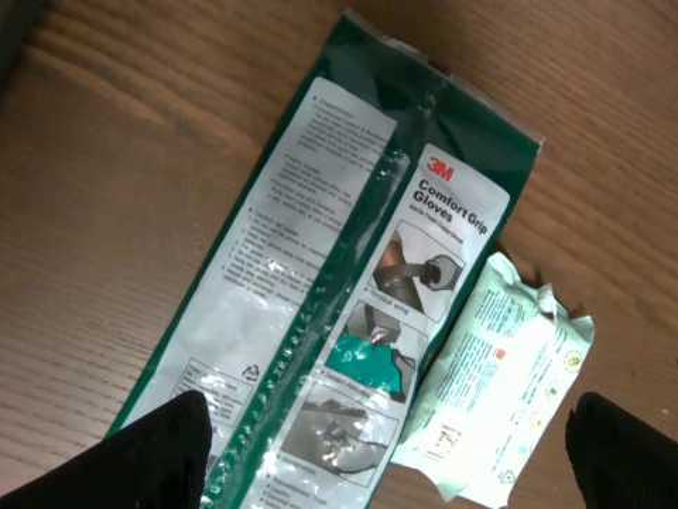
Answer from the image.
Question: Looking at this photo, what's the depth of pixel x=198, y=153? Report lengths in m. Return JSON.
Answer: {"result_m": 0.247}

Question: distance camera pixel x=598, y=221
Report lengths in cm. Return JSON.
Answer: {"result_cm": 28.1}

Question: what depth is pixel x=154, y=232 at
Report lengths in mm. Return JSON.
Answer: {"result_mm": 244}

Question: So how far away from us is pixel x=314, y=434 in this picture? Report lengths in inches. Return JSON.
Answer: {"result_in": 9.5}

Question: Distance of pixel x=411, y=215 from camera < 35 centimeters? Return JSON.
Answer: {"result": true}

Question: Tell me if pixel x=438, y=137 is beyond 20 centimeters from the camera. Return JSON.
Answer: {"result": true}

